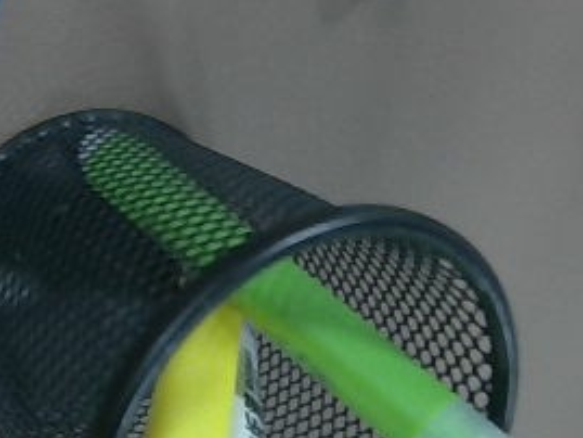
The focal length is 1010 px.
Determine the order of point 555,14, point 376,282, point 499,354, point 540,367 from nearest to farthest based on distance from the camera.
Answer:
1. point 499,354
2. point 376,282
3. point 555,14
4. point 540,367

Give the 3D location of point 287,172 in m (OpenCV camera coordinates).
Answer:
(-0.001, -0.012, 0.270)

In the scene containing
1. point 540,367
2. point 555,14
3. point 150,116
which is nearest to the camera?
point 150,116

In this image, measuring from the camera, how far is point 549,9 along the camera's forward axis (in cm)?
31.0

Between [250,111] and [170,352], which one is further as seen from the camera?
[250,111]

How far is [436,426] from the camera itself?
0.19 metres

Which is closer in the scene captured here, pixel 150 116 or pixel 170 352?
pixel 170 352

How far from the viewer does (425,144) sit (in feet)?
0.97

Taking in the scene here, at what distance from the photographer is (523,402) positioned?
1.185 feet

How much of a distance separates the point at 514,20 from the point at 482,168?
4.4 cm

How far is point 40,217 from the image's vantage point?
199 millimetres

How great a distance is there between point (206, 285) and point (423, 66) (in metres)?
0.15

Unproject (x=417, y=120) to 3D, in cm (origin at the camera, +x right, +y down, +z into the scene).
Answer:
(3.5, -2.8, 29.2)

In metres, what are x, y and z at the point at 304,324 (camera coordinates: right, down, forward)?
(0.002, 0.020, 0.193)

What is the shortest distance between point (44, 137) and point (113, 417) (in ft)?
0.31

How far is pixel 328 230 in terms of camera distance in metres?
0.16

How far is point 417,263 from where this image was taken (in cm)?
19.4

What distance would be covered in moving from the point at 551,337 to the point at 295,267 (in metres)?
0.18

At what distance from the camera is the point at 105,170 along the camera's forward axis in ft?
0.66

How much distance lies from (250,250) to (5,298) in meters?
0.07

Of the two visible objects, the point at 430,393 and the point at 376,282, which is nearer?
the point at 430,393

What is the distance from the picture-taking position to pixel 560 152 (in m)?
0.33
